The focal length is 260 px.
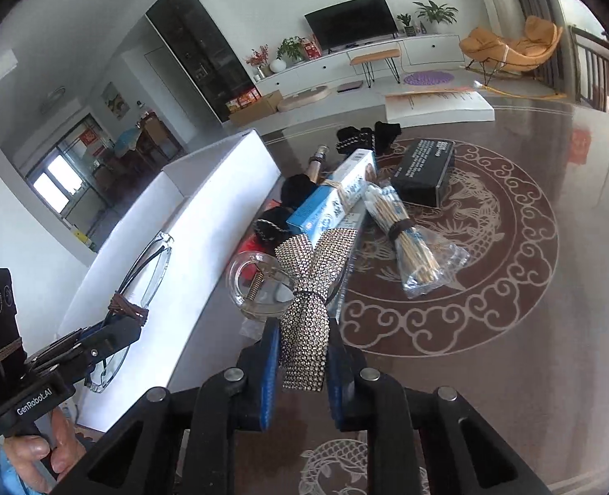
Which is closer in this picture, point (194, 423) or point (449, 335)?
point (194, 423)

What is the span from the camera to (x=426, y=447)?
0.055 metres

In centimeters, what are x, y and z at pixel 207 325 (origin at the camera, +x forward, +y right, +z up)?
(28.3, -11.7, -9.3)

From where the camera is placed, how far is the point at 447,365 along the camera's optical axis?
154 mm

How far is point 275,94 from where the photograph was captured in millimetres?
2586

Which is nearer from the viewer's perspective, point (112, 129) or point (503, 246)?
point (503, 246)

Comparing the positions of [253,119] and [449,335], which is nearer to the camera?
[449,335]

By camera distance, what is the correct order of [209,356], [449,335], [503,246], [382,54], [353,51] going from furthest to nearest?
[353,51]
[382,54]
[209,356]
[503,246]
[449,335]

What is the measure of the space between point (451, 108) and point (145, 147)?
446.4 centimetres

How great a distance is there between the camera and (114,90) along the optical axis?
10.094ft

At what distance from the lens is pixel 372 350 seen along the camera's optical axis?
0.189 m

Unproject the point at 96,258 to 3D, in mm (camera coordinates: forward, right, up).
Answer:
(387, -414, -15)

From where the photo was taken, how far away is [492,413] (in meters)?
0.114

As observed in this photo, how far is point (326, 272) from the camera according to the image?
12.8 cm

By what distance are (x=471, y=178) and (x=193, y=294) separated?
37.4 cm

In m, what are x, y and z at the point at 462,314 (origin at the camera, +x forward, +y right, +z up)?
(0.173, 0.128, -0.053)

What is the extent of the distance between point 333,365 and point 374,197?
0.660ft

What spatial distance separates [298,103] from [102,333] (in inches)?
108.16

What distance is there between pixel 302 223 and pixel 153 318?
7.74 inches

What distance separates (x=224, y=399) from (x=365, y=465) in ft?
0.481

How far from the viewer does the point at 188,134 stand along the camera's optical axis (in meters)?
3.887

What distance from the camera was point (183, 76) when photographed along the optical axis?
322.5cm

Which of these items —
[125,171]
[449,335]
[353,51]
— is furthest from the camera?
[125,171]
